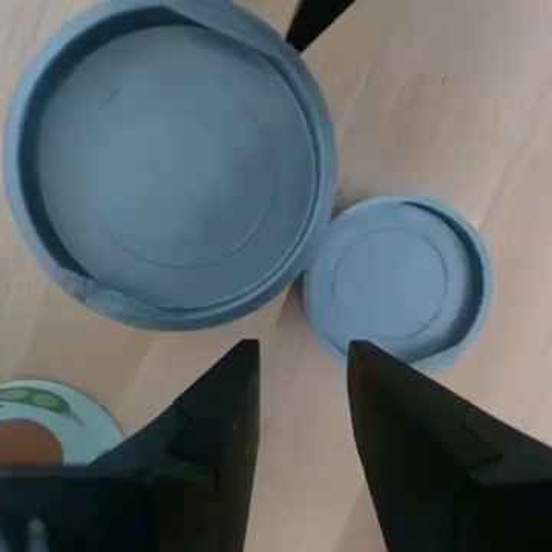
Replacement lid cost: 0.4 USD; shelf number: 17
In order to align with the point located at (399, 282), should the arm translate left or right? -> Right
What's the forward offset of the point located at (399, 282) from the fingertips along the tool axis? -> ~0.070m
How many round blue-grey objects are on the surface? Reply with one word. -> Two
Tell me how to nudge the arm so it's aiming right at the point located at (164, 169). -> 0.030m left, 0.040m up
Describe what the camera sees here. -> Two round, blue-grey objects with raised rims, one larger than the other, sit side by side on a light wooden surface. Dark gripper jaws reach in from the bottom of the view. Part of a pale round item with green and brown artwork shows at the lower left.
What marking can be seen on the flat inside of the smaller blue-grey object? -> A thin circular line
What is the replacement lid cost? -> The replacement lid costs 0.4 USD.
